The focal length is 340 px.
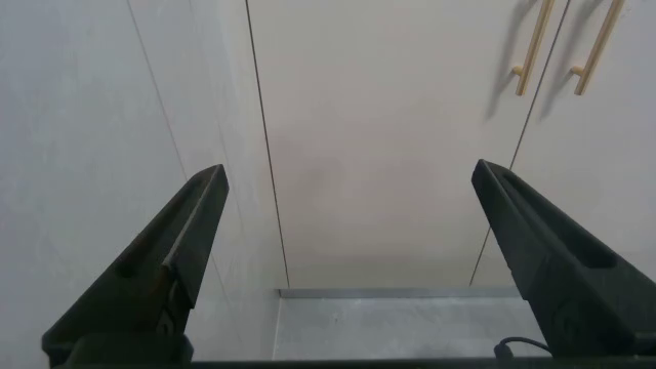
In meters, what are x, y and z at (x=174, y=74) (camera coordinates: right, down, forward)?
(-0.124, -0.094, 0.274)

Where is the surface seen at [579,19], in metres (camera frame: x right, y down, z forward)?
(0.321, -0.214, 0.420)

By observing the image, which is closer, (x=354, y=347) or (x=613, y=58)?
(x=613, y=58)

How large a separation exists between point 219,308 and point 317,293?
0.436 meters

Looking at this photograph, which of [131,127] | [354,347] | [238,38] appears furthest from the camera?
[354,347]

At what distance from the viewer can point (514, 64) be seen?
0.449 metres

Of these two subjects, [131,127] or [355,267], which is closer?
[131,127]

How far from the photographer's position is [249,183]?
0.515 meters

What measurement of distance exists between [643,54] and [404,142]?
33.8cm

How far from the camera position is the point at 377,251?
0.674 meters

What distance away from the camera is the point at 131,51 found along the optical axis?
0.217 m

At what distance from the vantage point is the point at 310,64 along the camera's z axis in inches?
17.18

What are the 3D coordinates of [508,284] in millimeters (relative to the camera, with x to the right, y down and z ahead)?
(418, 219, 762)

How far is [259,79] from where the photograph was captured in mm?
452

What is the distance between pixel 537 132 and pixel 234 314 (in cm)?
52.3

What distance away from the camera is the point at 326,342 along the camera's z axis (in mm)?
725

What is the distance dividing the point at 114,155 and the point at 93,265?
0.065m

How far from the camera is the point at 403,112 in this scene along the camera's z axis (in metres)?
0.488

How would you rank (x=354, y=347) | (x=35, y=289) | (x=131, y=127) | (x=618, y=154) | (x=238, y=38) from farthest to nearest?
(x=354, y=347), (x=618, y=154), (x=238, y=38), (x=131, y=127), (x=35, y=289)

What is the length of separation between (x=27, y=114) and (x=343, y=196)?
0.471 metres

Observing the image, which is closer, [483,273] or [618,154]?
[618,154]

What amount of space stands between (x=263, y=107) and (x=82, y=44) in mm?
310

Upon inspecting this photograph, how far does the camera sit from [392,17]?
1.325ft
